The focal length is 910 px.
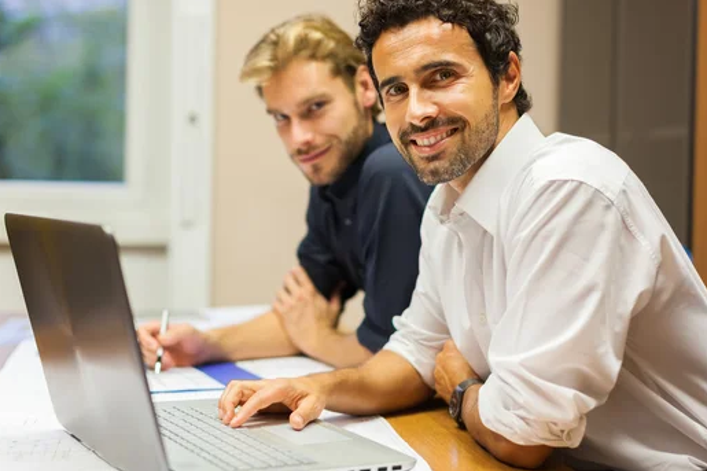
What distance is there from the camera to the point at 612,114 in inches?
107

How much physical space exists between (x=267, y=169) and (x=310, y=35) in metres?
1.19

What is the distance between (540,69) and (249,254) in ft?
3.91

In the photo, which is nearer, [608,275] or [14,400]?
[608,275]

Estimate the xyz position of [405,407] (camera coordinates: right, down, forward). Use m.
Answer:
(0.07, 0.24, 1.29)

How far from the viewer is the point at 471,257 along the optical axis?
1187mm

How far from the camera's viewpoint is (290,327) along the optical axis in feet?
5.75

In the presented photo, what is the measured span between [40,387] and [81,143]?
6.45 feet

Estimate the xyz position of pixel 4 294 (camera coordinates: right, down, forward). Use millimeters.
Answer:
(-1183, 200, 3077)

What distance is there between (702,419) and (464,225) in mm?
371

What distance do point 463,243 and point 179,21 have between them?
1953 mm

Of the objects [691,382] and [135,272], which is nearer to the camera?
[691,382]

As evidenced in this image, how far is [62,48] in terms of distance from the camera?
10.4ft

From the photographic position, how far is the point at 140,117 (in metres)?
3.18

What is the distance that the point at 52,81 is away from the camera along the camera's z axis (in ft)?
10.4

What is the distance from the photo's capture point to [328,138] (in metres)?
1.80

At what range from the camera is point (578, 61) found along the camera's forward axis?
9.88 feet

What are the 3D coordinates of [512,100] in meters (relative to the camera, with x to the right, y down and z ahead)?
(0.22, -0.18, 1.25)

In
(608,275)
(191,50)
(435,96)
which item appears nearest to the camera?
(608,275)

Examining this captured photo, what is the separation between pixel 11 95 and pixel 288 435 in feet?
8.24

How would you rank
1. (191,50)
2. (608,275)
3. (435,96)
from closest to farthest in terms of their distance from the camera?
1. (608,275)
2. (435,96)
3. (191,50)

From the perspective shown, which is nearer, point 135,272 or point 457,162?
point 457,162

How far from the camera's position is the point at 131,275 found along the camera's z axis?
312 cm
